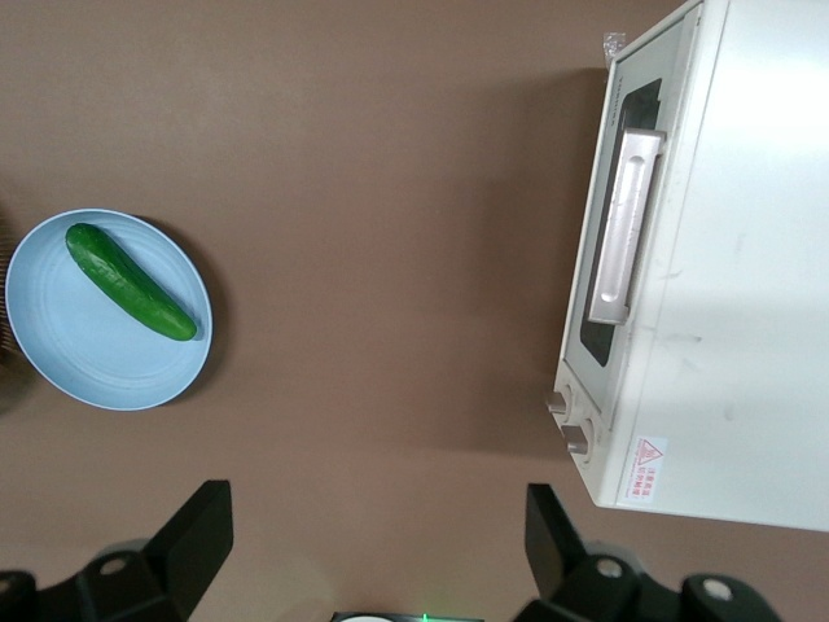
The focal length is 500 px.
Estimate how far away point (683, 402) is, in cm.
35.2
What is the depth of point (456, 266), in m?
0.544
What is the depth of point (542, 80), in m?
0.498
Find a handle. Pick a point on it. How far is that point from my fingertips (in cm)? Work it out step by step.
Where the fingertips would meet: pixel (389, 483), depth ≈ 15.5 cm
Handle: pixel (640, 145), depth ≈ 32.8 cm
Forward = object depth − fingertip depth = 32.8 − 15.5 = 17.3 cm
Right of the fingertips ≈ 15.5 cm
Down from the fingertips ≈ -16.3 cm
Straight-line distance = √(forward² + right² + down²) = √(17.3² + 15.5² + (-16.3)²) = 28.4 cm
